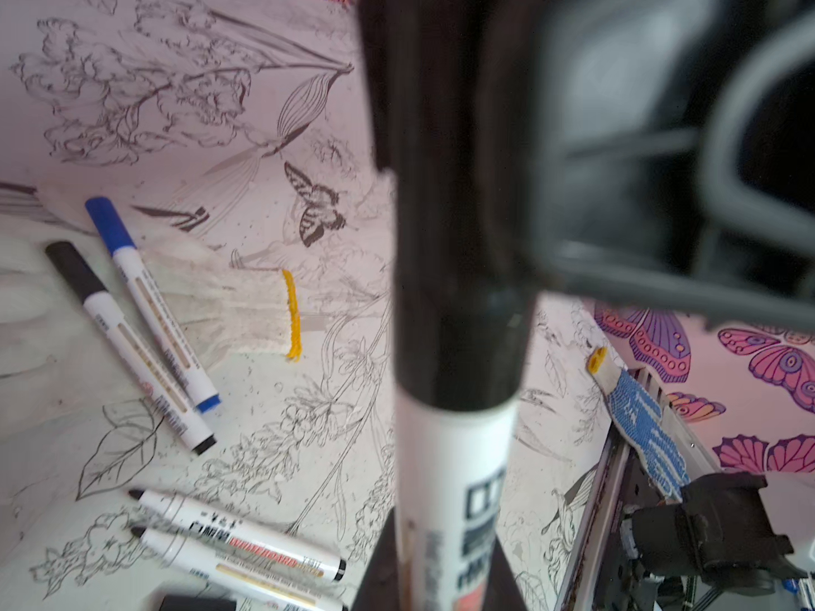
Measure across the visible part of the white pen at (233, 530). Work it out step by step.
True size ≈ 12.6 cm
Endpoints: (128, 492), (344, 571)
Size in pixels = √((344 − 128)² + (571 − 492)²) = 230 px
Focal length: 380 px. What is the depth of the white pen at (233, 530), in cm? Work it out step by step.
Distance from the camera = focal length × true size ÷ size in pixels = 380 × 12.6 ÷ 230 = 20.8 cm
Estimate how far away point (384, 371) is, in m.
0.332
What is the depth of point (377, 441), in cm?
29.9
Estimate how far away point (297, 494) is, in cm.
24.8
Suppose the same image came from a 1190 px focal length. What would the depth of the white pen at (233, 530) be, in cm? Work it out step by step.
Distance from the camera = focal length × true size ÷ size in pixels = 1190 × 12.6 ÷ 230 = 65.2 cm
